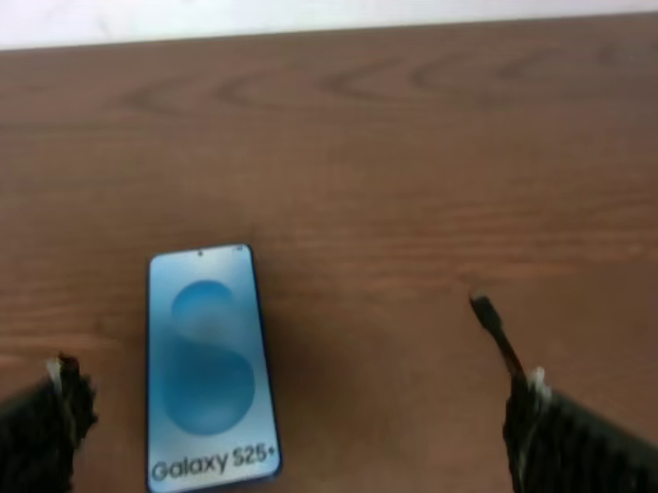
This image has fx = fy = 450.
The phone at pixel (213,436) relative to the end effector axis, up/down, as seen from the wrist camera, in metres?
0.137m down.
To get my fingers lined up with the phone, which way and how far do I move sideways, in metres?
0.050m left.
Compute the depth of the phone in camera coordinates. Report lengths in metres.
0.254m.
